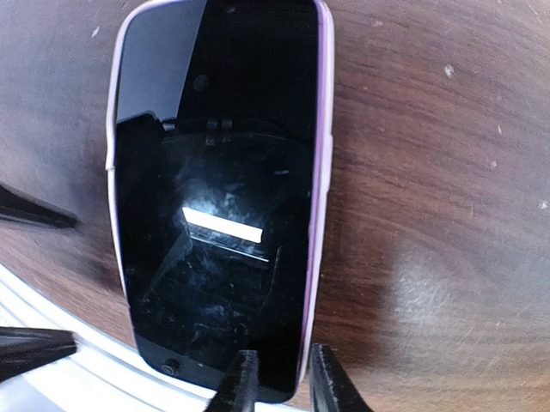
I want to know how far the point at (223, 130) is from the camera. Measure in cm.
It's 8.2 cm away.
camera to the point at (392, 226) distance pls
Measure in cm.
The camera is 9.4 cm from the point at (392, 226).
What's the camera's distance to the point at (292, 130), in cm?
It's roughly 7.8 cm from the lens.
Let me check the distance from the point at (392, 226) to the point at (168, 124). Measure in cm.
I'd say 8.1 cm.
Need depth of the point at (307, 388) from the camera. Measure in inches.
Depth: 4.4 in.
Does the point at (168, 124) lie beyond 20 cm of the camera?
No.
